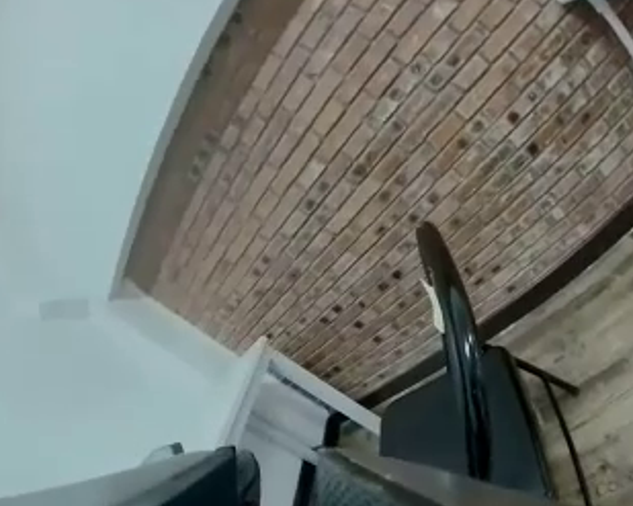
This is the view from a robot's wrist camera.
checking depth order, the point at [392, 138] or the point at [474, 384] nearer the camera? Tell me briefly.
The point at [474, 384] is nearer the lens.
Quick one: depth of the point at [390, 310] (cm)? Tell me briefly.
The depth is 116.8 centimeters.
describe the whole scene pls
The view is tilted, with a brick-patterned wall across the middle and a smooth pale wall on the left. A black chair stands on a wood-look floor at the lower right, near a white frame. Dark gripper-like parts show along the bottom edge.
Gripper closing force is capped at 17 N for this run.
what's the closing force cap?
17 N
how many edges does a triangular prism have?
9
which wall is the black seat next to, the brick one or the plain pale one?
the brick one
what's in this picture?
A tilted indoor view of a brick-patterned wall, a pale wall, some dark furniture and a wood-look floor.
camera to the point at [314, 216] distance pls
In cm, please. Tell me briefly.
Roughly 104.7 centimeters.
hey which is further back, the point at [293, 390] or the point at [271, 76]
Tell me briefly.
The point at [293, 390] lies farther out.
